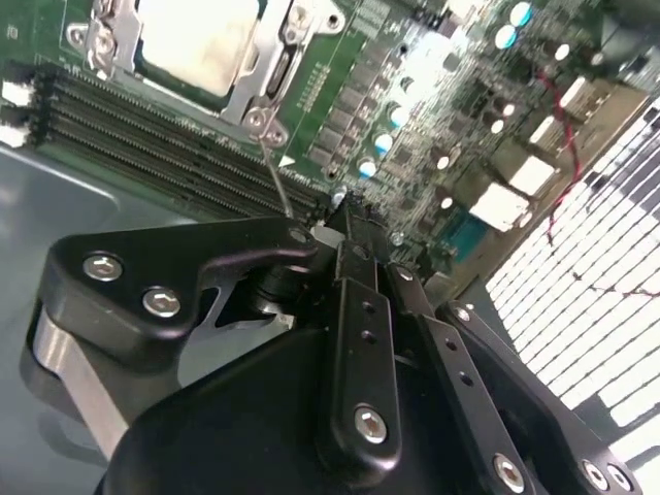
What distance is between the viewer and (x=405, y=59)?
0.580 ft

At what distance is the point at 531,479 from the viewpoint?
6.5 cm

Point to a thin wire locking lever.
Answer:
(281, 191)

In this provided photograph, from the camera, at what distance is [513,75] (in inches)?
6.98

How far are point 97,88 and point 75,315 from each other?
0.515 feet

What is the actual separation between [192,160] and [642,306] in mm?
191

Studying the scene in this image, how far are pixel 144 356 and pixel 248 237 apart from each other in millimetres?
40

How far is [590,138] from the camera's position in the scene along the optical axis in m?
0.170

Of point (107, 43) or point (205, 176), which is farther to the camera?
point (205, 176)

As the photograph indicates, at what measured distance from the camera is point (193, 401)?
0.060m

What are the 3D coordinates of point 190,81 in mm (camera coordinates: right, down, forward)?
(-59, -71, 176)

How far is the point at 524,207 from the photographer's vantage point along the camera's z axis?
0.183 m

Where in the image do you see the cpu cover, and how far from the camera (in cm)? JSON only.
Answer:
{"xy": [270, 64], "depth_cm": 17.4}

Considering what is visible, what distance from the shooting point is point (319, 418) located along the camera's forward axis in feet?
0.213

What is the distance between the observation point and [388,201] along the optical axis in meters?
0.214

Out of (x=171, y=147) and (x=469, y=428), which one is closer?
(x=469, y=428)

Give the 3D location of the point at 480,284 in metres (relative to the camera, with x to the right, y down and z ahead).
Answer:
(0.074, 0.019, 0.200)

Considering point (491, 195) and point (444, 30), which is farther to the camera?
point (491, 195)

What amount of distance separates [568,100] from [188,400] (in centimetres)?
18.6
